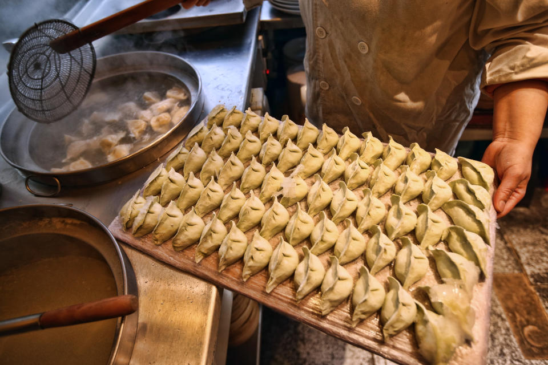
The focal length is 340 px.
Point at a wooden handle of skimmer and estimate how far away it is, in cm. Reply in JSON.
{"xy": [90, 311], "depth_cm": 39.4}
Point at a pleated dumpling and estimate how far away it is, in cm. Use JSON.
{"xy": [397, 309], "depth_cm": 46.7}
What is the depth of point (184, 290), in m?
0.540
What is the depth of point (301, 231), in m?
0.578
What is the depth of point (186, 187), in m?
0.646
